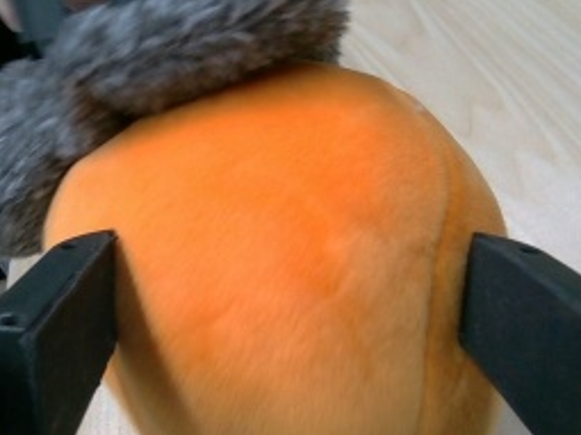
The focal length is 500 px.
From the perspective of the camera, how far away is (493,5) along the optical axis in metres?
0.300

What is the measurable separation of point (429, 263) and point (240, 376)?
1.55 inches

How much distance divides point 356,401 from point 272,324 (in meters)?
0.027

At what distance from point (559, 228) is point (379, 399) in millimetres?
137

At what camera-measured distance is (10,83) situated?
13.1 centimetres

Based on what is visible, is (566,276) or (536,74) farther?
(536,74)

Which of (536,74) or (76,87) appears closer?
(76,87)

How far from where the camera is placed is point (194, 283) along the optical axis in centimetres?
8.4

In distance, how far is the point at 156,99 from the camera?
0.112 meters

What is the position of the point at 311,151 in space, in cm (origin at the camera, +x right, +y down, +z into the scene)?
(0.4, -1.4, 10.9)

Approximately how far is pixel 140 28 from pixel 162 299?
5.8cm

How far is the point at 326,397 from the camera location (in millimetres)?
96

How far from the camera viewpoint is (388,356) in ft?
0.311

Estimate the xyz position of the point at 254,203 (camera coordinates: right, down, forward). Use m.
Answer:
(-0.008, -0.003, 0.105)

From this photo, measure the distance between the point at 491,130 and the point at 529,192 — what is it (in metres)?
0.040

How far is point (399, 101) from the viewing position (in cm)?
10.5

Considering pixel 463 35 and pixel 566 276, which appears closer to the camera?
pixel 566 276

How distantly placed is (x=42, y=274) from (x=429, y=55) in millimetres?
258

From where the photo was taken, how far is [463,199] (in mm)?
100

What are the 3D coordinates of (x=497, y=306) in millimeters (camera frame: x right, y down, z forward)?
(35, 15, 87)

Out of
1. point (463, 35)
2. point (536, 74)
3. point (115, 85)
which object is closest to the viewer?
point (115, 85)

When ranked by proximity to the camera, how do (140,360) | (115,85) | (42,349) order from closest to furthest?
1. (42,349)
2. (140,360)
3. (115,85)

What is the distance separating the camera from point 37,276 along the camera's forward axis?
7.2 centimetres
